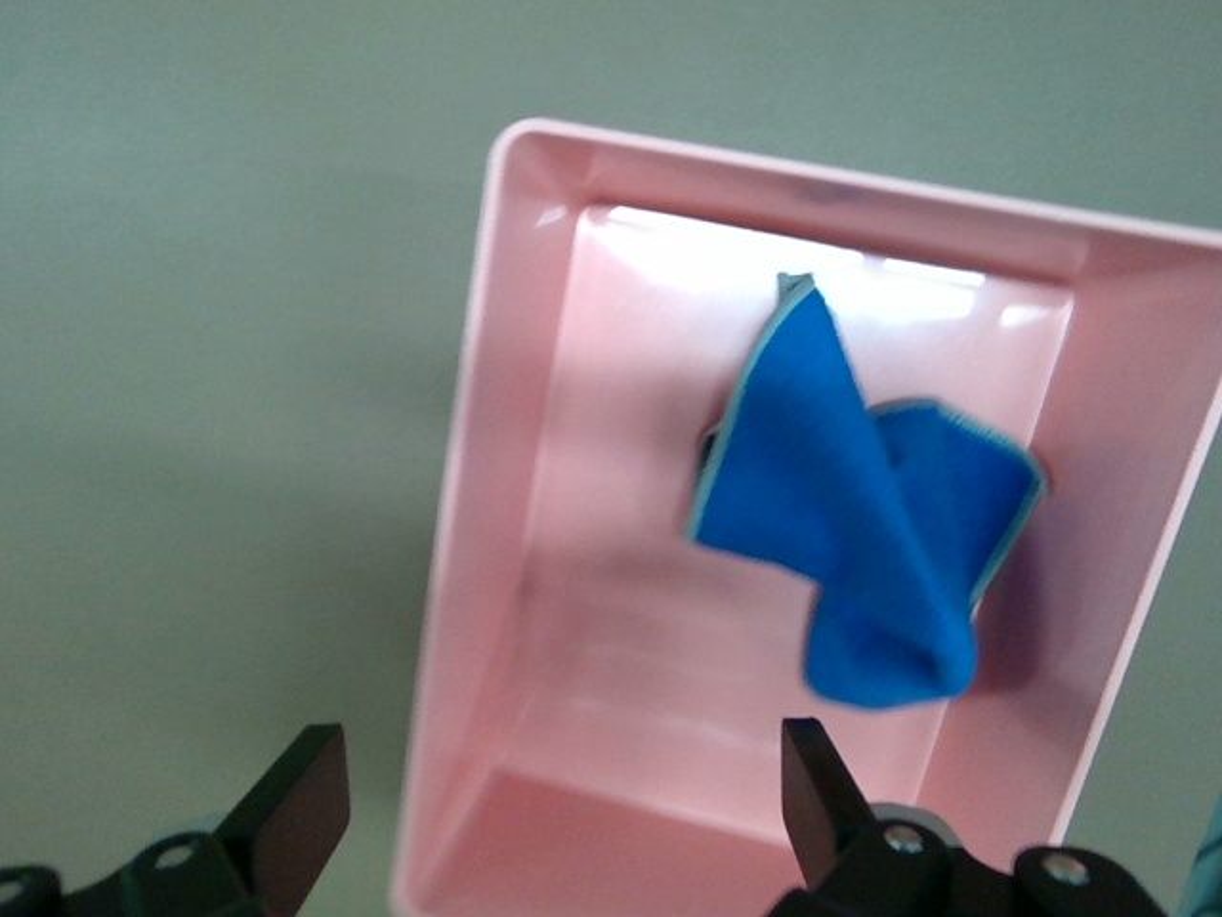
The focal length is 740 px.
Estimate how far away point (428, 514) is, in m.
0.379
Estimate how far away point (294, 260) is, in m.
0.362
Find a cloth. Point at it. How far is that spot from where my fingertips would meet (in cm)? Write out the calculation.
Where the fingertips would meet: pixel (566, 730), depth ≈ 16.4 cm
Cloth: pixel (862, 526), depth ≈ 28.8 cm
Forward = object depth - fingertip depth = 28.8 - 16.4 = 12.4 cm
Right of the fingertips ≈ 10.7 cm
Down from the fingertips ≈ -3.4 cm
Distance = sqrt(forward^2 + right^2 + down^2) = sqrt(12.4^2 + 10.7^2 + (-3.4)^2) = 16.7 cm
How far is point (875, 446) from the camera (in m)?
0.284
